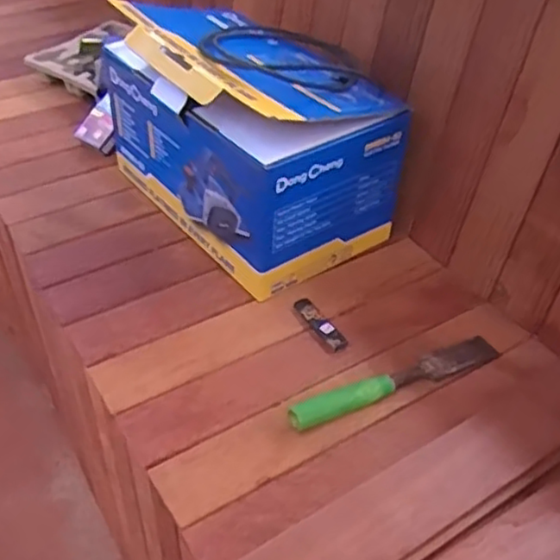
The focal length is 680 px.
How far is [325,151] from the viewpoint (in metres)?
0.681

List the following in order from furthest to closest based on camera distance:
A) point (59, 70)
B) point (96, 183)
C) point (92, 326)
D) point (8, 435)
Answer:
point (8, 435) → point (59, 70) → point (96, 183) → point (92, 326)

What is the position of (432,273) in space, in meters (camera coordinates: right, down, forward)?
(0.179, -0.008, 0.798)

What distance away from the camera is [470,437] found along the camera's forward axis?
0.603 m

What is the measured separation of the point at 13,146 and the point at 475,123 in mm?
649

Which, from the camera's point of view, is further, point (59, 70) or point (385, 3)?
point (59, 70)

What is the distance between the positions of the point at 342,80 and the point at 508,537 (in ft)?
1.587

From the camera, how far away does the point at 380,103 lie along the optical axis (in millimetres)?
731

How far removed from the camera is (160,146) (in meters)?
0.797

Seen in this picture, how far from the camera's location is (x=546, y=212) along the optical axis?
681 millimetres

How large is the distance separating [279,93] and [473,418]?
0.384 meters

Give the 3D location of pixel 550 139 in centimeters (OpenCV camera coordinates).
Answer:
(26.0, -13.6, 65.8)

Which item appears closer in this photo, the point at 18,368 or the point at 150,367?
the point at 150,367

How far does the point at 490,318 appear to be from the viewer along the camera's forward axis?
0.743 metres

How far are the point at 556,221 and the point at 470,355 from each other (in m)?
0.158

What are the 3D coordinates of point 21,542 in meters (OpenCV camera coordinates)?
(-0.533, 0.540, 1.388)

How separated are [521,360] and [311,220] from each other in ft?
0.851

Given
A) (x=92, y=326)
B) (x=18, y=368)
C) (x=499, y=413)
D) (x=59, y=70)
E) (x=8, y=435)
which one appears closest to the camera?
(x=499, y=413)

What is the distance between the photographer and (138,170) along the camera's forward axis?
879mm

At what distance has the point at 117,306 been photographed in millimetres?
742

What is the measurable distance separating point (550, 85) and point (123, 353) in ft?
1.609

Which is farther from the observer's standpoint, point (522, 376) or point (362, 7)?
point (362, 7)

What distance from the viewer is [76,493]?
1.455 metres
